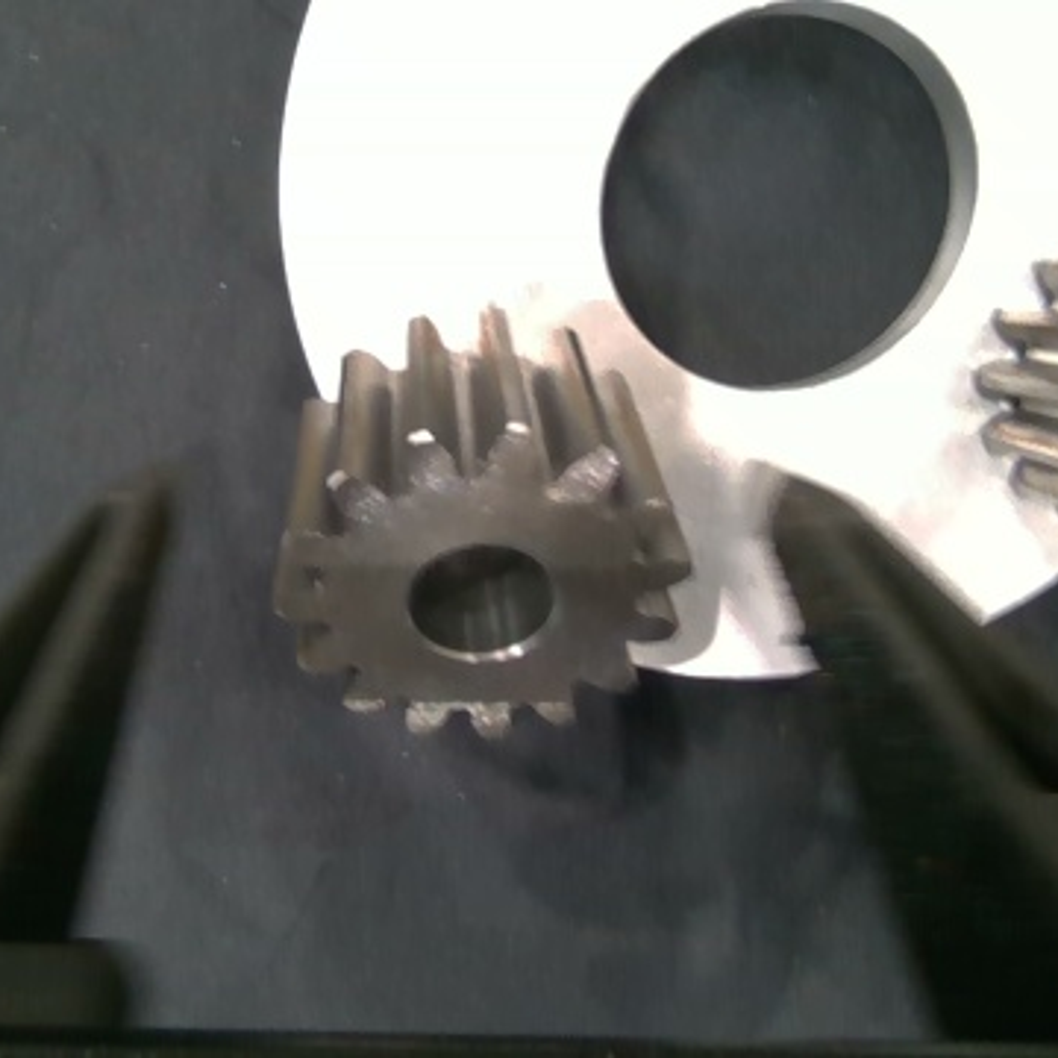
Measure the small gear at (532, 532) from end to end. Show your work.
Physical size ≈ 4.4 cm
Opposite edges: (296, 493), (687, 559)
Apparent size = √((687 - 296)² + (559 - 493)²) = 397 px
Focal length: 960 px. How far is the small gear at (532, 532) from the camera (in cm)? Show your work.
Distance = focal length · physical size / apparent size = 960 · 4.4 / 397 = 10.6 cm
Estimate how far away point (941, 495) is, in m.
0.140
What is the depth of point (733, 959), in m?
0.169
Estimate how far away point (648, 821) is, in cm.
16.3
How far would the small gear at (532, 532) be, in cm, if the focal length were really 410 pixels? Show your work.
Distance = focal length · physical size / apparent size = 410 · 4.4 / 397 = 4.5 cm
